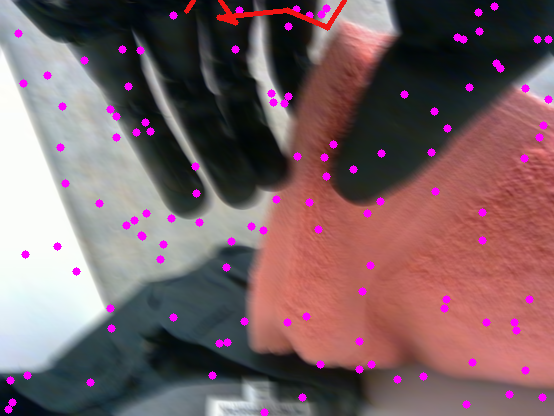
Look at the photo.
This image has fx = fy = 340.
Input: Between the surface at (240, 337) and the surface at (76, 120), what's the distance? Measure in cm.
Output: 50.2 centimeters
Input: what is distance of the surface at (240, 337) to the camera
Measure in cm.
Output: 28.0 centimeters
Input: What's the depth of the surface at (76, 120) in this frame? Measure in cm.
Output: 57.6 centimeters
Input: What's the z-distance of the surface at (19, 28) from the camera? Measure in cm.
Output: 55.4 centimeters
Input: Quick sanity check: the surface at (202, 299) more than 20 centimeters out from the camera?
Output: Yes
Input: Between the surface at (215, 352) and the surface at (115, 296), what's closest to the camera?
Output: The surface at (215, 352)
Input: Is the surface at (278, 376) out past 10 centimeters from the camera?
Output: Yes
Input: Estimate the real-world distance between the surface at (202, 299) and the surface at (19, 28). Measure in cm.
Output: 56.9 centimeters
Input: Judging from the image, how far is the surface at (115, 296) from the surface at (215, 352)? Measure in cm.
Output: 42.7 centimeters
